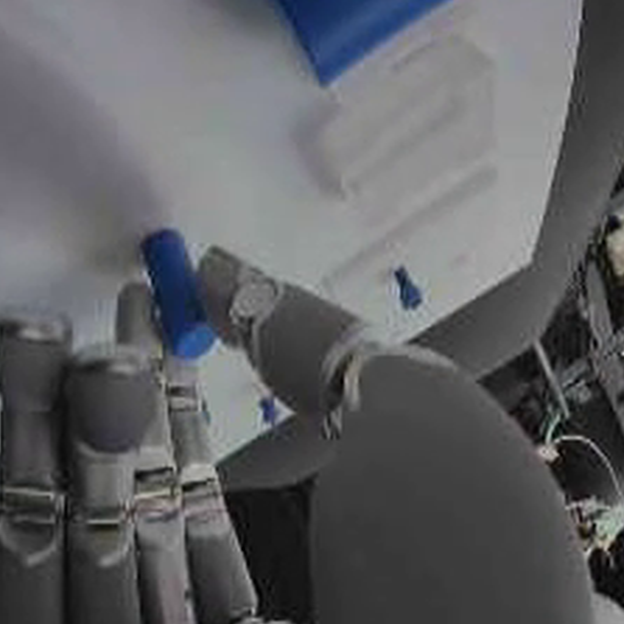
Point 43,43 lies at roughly 2.9 in from the camera.
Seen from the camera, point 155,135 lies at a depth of 4.3 in.
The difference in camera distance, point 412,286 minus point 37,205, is 4.8 in.
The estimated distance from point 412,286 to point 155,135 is 6.3 in.
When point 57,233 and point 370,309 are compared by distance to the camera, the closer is point 57,233.
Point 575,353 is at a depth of 49.8 in.
